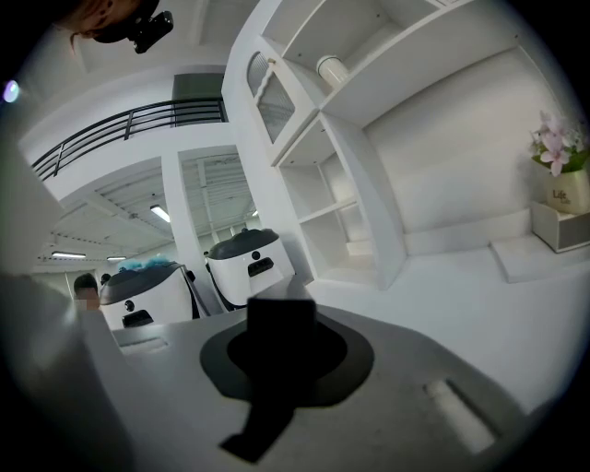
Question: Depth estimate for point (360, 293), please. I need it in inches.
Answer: The depth is 13.5 inches.

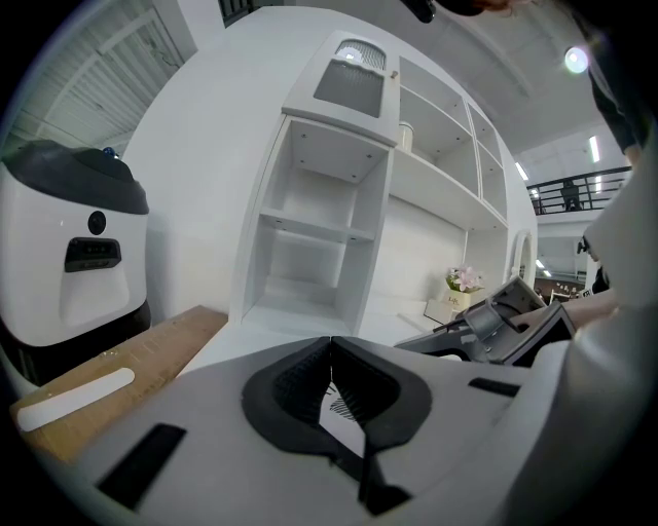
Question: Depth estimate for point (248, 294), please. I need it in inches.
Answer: The depth is 12.5 inches.

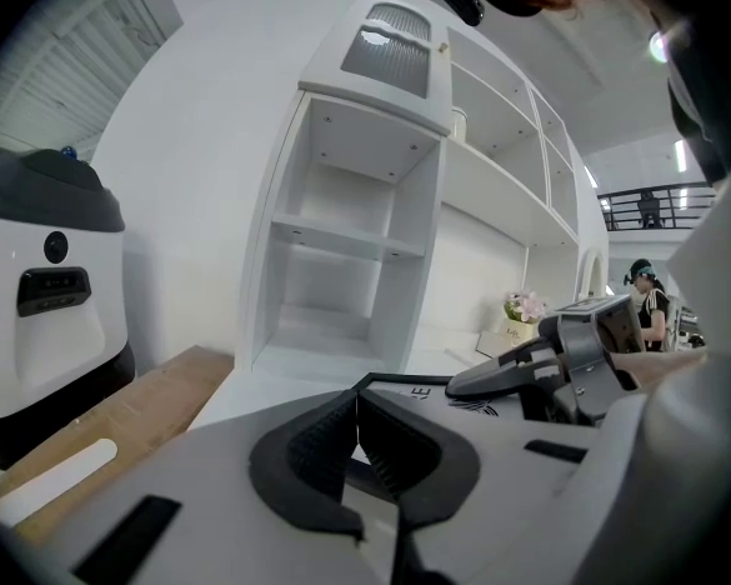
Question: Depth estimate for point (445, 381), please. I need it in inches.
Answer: The depth is 7.4 inches.

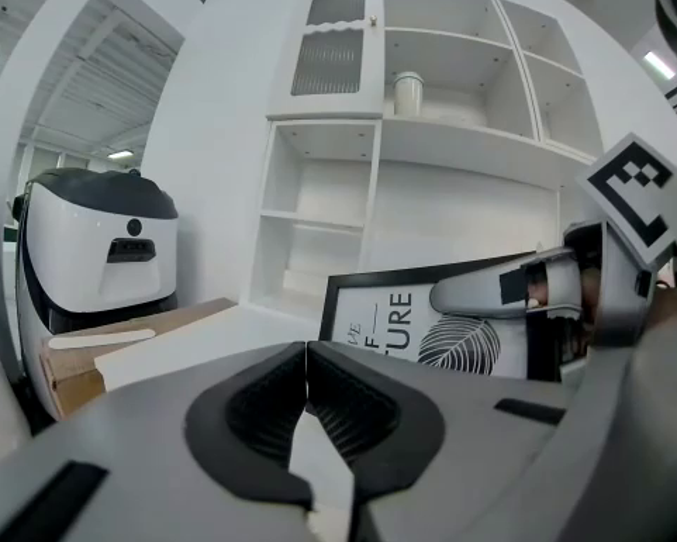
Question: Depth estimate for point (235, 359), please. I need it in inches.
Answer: The depth is 3.4 inches.

